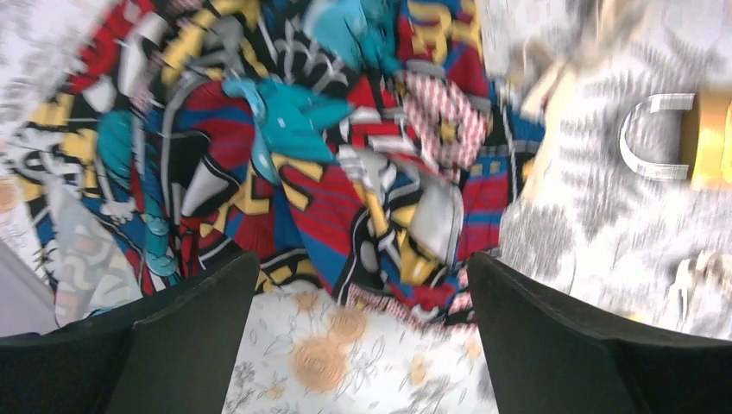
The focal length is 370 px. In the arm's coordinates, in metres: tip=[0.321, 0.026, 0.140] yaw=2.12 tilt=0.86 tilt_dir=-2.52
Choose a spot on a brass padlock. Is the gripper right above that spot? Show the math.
Brass padlock: pixel (703, 167)
Spot straight below the gripper: (371, 243)
Offset right in the picture: about 0.224 m
Offset up in the picture: about 0.047 m
Picture right, in the arm's axes = (cos(yaw), sin(yaw)) = (cos(2.12), sin(2.12)) = (-0.522, 0.853)
Picture up, in the arm's axes = (-sin(yaw), cos(yaw)) = (-0.853, -0.522)
Move = offset right * picture right + offset up * picture up = 0.224 * (-0.522, 0.853) + 0.047 * (-0.853, -0.522) = (-0.157, 0.167) m
Goal = tip + move = (0.321, 0.026) + (-0.157, 0.167) = (0.164, 0.193) m
Length of the move = sqrt((-0.157)^2 + 0.167^2) = 0.229 m
Lined up (within 0.02 m)? 0.229 >= 0.02, so no
